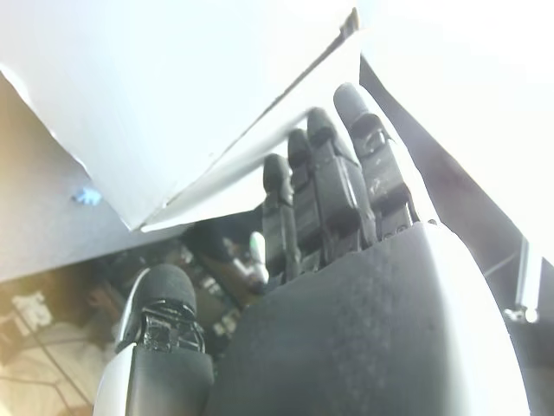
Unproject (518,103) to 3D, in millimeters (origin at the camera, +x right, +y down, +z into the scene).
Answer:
(233, -124, 295)

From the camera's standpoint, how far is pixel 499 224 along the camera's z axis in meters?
0.437

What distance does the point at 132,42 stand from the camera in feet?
0.399

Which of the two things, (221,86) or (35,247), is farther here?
(35,247)

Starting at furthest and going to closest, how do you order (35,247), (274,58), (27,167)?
(35,247)
(27,167)
(274,58)

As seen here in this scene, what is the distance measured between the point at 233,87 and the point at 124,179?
0.065 metres

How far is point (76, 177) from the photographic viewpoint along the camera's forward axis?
32.8 cm

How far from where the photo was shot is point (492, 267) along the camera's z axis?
0.453 m

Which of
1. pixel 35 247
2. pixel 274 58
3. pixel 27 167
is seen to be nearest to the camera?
pixel 274 58

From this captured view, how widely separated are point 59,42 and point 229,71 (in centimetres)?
8.9

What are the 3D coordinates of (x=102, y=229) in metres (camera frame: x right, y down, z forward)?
(-0.321, 0.013, 0.471)

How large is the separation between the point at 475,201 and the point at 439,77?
0.685ft

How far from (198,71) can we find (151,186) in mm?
53

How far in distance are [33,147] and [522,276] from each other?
24.10 inches

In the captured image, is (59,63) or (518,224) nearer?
(59,63)

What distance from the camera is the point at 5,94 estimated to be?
202mm

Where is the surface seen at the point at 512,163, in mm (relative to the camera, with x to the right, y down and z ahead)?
(271, -73, 354)

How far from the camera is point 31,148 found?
0.254 meters

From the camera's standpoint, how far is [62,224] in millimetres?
379

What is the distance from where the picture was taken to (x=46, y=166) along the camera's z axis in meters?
0.284

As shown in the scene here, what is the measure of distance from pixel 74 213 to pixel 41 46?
312 millimetres

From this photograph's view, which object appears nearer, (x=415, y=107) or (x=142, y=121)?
(x=142, y=121)

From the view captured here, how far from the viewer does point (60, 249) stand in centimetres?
42.4
